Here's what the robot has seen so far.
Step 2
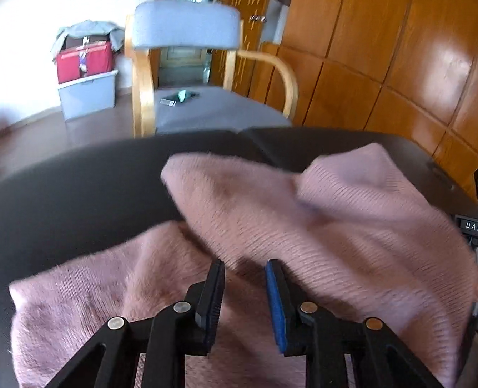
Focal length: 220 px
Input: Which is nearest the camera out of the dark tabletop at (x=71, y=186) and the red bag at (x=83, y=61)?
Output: the dark tabletop
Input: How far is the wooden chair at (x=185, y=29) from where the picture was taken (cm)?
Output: 68.6 centimeters
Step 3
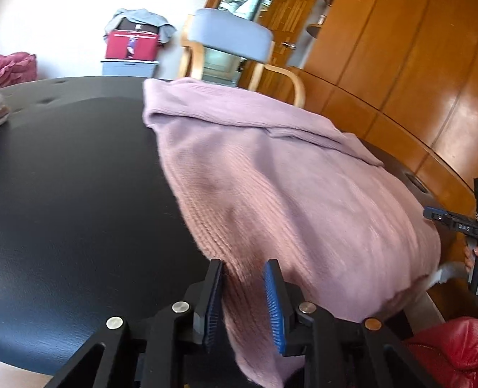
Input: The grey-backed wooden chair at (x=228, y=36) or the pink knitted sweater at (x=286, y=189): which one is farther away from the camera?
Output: the grey-backed wooden chair
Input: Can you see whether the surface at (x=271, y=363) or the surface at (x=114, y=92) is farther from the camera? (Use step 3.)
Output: the surface at (x=114, y=92)
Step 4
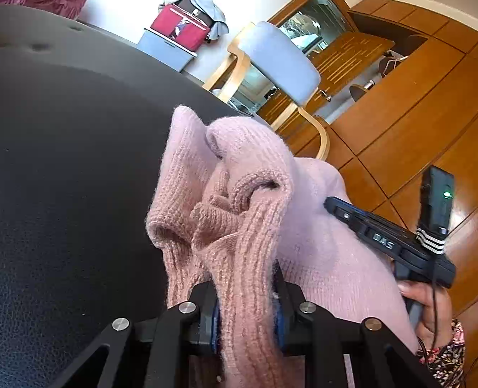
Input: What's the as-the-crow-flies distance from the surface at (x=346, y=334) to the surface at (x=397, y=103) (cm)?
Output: 163.2 centimeters
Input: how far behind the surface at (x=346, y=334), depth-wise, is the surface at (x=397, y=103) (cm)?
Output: 105.8 centimeters
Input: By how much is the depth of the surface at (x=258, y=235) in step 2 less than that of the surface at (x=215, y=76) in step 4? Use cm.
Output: 74.6 centimeters
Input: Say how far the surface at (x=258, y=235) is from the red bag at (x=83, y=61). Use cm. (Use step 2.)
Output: 205.5 centimeters
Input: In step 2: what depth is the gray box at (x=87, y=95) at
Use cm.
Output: 146.1 centimeters
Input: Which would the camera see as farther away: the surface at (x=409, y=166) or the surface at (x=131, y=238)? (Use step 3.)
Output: the surface at (x=409, y=166)
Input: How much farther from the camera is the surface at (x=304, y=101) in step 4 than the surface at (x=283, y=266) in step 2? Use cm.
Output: 93.3 centimeters
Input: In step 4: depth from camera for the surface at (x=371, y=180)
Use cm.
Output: 115.7 centimeters
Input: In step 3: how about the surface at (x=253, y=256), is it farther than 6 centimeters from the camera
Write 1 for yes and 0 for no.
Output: 1
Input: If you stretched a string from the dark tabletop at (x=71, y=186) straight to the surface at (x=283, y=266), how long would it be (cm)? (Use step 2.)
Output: 26.0 centimeters
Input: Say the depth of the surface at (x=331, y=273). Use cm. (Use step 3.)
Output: 13.6 centimeters
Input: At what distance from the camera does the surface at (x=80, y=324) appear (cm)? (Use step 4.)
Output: 6.2 centimeters
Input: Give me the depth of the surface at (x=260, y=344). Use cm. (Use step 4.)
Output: 7.0 centimeters
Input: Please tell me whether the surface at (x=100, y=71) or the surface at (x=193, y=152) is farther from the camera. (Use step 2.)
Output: the surface at (x=100, y=71)
